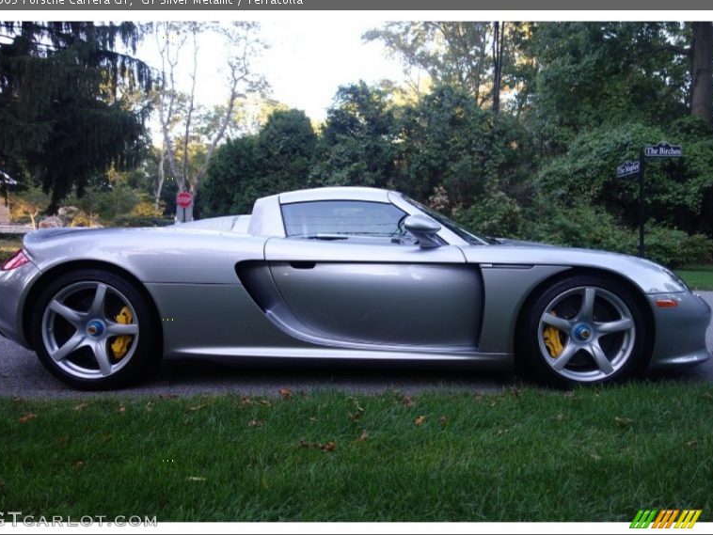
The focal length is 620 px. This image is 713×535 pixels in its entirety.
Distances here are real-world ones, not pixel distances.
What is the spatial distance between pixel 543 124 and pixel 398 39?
1506cm

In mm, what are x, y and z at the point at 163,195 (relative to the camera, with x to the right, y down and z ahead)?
(-15409, -5772, 49276)

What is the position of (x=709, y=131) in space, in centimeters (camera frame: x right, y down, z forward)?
(1054, -407, 1861)

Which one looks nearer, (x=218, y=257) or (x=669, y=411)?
(x=669, y=411)

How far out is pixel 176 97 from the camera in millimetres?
31633

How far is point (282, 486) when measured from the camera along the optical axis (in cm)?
201

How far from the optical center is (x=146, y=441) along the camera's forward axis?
242 centimetres

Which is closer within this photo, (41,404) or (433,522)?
(433,522)

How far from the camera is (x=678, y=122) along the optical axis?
18572mm

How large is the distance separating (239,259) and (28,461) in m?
1.50

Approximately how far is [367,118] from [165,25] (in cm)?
1206

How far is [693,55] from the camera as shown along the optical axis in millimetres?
19141

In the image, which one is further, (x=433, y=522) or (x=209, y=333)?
(x=209, y=333)

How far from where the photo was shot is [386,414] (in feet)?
9.19

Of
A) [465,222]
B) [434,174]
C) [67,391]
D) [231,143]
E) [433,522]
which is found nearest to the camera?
[433,522]

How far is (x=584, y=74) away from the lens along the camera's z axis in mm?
19012

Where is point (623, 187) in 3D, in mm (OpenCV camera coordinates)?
(7760, -2327, 18120)

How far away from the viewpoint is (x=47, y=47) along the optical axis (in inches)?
607

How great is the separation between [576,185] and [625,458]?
56.3 feet

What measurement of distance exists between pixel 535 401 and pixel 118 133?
53.4ft

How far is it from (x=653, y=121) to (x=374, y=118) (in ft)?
28.7

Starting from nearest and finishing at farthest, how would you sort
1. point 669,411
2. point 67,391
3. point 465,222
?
point 669,411
point 67,391
point 465,222

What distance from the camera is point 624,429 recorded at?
263 centimetres
